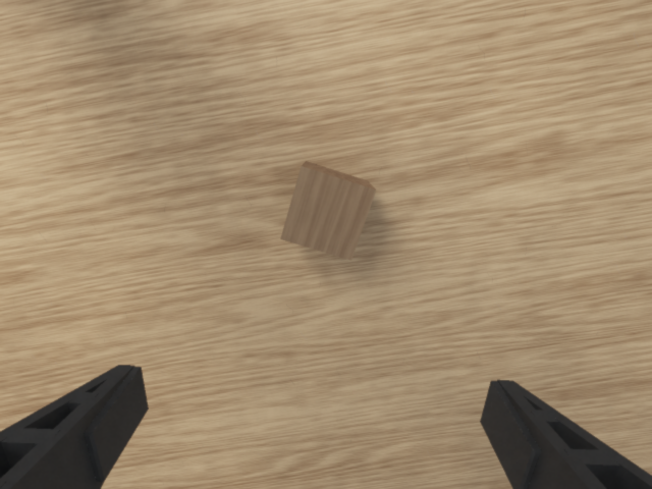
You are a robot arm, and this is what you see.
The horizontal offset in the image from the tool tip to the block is 4mm right.
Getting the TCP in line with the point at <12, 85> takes 217mm left and 94mm up.
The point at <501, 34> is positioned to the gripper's right.
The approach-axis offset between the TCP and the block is 135mm.
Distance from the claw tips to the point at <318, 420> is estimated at 260mm.
